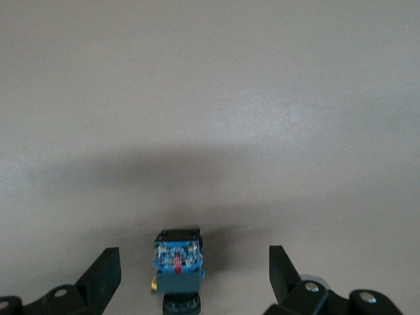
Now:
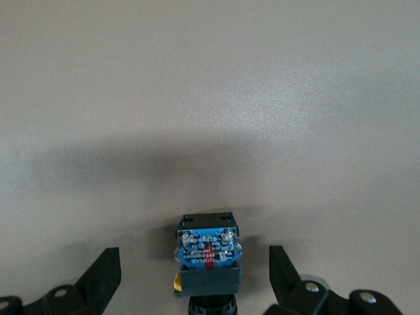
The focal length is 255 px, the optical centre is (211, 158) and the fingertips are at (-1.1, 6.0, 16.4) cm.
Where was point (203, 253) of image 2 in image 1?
[173, 260]
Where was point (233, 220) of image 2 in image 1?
[199, 235]
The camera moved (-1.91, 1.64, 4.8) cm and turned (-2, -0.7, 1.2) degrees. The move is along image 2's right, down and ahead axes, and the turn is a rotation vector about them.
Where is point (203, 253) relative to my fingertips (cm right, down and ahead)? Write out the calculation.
Same point in image 1: (173, 260)
Lens distortion: small
Without the rotation = (173, 260) rotated by (2, 0.7, -1.2) degrees = (179, 250)
Shift in x = 179 - 203 = -24 px
Pixels from centre = 179 - 211 = -32 px
Depth = (focal length · move right - pixels from centre · move ahead) / shift = (255 · (-1.91) - (-32) · 4.8) / (-24) = (-487.05 - (-153.6)) / (-24) = -333.45 / (-24) = 13.9 cm
Right of the camera = (x - centre x) · depth / focal length = (203 - 211) · 13.9 / 255 = -0.4 cm
Down from the camera = (y - centre y) · depth / focal length = (253 - 158) · 13.9 / 255 = 5.2 cm
From the fingertips = (right, down, depth) - fingertips = (-0.4, 5.2, 13.9) - (-1.1, 6.0, 16.4) = (0.7, -0.8, -2.5) cm
Between the fingers? maybe
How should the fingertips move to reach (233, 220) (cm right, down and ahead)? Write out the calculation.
Same point in image 1: (199, 235)
Lens distortion: small
Without the rotation = (199, 235) rotated by (2, 0.7, -1.2) degrees = (204, 226)
Shift in x = 204 - 233 = -29 px
Pixels from centre = 204 - 211 = -7 px
Depth = (focal length · move right - pixels from centre · move ahead) / shift = (255 · (-1.91) - (-7) · 4.8) / (-29) = (-487.05 - (-33.6)) / (-29) = -453.45 / (-29) = 15.6 cm
Right of the camera = (x - centre x) · depth / focal length = (233 - 211) · 15.6 / 255 = 1.3 cm
Down from the camera = (y - centre y) · depth / focal length = (220 - 158) · 15.6 / 255 = 3.8 cm
From the fingertips = (right, down, depth) - fingertips = (1.3, 3.8, 15.6) - (-1.1, 6.0, 16.4) = (2.4, -2.2, -0.8) cm
Between the fingers? no
